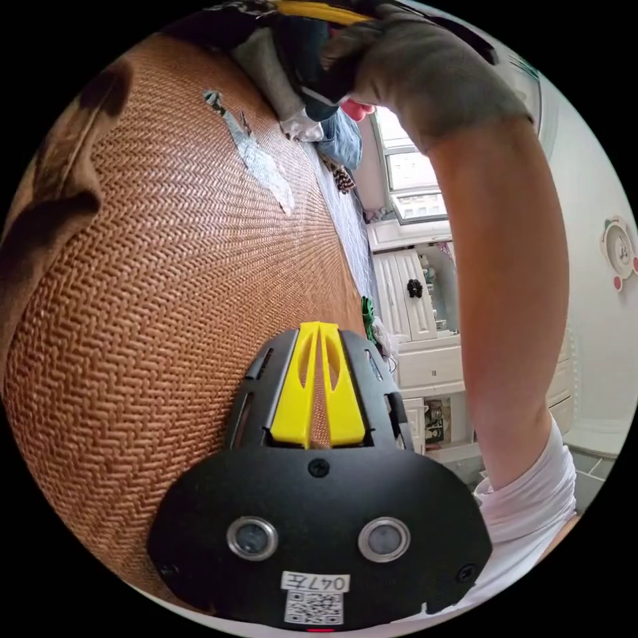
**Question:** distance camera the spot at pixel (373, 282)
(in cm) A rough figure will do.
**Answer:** Approximately 272 centimetres.

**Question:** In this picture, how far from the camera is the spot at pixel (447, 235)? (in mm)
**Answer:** That's 2427 millimetres.

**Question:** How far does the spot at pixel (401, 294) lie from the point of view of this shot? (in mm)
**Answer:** Its depth is about 2560 millimetres.

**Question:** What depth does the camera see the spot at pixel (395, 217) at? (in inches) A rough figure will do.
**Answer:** It's about 114 inches away.

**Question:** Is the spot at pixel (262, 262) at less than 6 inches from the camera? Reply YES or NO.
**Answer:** NO.

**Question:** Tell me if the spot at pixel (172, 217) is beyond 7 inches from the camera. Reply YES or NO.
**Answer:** NO.

